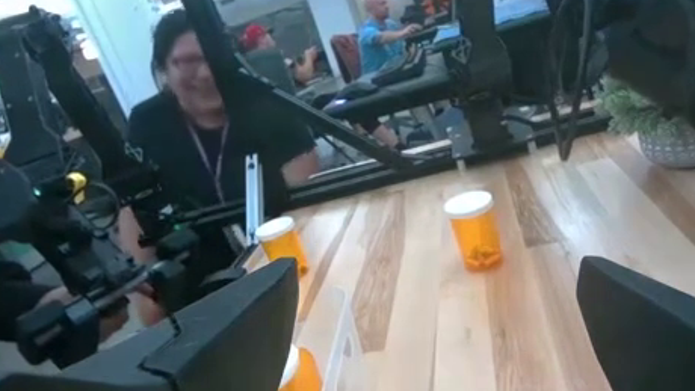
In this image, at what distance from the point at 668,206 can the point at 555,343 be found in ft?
0.702

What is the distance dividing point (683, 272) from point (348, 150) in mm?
588

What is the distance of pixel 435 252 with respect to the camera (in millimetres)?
520

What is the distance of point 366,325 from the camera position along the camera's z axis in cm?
44.1

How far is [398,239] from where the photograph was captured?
23.08 inches

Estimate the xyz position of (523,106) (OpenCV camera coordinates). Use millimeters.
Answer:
(291, -147, 784)

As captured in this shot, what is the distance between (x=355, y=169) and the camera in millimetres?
844

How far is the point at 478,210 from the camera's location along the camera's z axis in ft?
1.414

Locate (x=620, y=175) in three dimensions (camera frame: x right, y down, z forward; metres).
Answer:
(0.312, -0.022, 0.532)

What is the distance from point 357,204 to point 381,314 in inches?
12.47

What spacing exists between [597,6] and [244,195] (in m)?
0.647

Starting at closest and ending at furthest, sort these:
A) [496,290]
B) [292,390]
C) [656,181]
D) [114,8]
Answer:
[292,390] < [496,290] < [656,181] < [114,8]

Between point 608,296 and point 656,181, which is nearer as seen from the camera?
point 608,296

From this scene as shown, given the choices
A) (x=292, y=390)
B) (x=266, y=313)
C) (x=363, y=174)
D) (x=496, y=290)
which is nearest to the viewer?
(x=266, y=313)

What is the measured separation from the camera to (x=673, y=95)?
35.9 centimetres

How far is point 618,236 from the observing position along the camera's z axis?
1.394 feet

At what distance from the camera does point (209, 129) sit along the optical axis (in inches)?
35.84

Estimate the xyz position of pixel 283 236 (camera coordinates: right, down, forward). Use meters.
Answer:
(-0.070, 0.046, 0.559)

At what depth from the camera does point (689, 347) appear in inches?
2.65

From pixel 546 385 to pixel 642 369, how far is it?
0.840 ft

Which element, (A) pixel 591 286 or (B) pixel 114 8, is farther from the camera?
(B) pixel 114 8
